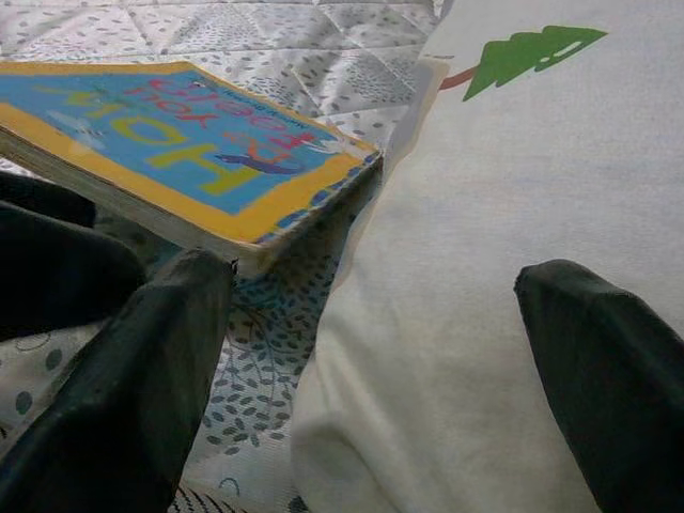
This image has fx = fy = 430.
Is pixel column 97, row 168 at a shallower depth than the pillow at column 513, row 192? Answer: No
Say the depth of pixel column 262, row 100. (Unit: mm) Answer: ~312 mm
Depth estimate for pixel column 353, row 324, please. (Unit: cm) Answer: ~14.5 cm
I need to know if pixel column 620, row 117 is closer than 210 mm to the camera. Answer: Yes
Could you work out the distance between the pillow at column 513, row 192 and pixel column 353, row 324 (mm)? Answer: ~64 mm
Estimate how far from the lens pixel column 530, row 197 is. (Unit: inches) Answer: ~4.6 in
